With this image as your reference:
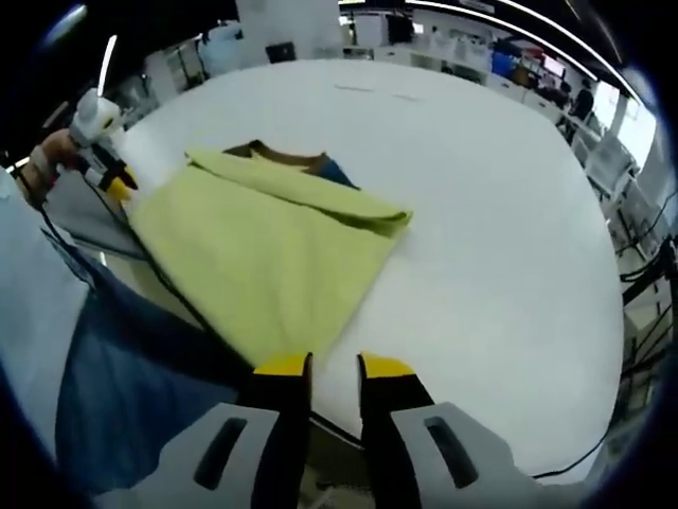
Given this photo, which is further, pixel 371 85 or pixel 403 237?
pixel 371 85

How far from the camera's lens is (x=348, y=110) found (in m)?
0.366

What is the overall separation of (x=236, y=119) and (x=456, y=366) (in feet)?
1.879

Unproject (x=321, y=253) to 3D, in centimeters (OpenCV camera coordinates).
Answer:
(-1.0, -0.2, 17.8)

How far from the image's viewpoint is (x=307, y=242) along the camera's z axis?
18.7 centimetres

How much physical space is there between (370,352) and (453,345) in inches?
2.41

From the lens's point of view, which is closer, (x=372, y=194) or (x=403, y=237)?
(x=403, y=237)

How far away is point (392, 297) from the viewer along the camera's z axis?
6.31 inches

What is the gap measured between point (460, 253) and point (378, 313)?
3.64 inches

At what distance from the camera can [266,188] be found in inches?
9.30

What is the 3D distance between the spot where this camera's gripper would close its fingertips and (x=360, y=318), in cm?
2.8

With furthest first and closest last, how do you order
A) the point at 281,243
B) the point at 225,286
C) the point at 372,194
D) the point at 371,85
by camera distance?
the point at 371,85, the point at 372,194, the point at 281,243, the point at 225,286

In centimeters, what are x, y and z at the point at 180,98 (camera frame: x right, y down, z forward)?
(-109.6, -112.4, 101.3)

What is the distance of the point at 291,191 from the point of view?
0.748 feet

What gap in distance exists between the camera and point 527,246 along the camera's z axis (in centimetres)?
17.3

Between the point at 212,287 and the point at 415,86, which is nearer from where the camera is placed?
the point at 212,287

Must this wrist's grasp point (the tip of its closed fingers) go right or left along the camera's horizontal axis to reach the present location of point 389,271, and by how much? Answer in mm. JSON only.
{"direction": "right", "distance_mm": 31}

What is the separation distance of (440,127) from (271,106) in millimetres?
372

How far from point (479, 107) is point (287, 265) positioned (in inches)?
24.82

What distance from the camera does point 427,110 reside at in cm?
36.3

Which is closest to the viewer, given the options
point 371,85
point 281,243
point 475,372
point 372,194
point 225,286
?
point 475,372

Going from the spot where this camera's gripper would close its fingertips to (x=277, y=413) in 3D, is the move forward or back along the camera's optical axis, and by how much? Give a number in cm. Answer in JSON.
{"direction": "back", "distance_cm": 7.1}

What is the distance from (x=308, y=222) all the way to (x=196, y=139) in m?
0.413

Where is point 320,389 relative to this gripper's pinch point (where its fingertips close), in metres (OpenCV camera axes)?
(-0.020, 0.031, 0.000)

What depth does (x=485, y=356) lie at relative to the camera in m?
0.125

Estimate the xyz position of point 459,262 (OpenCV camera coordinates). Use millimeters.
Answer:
(107, 6, 171)

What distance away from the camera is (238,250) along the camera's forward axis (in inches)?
7.34
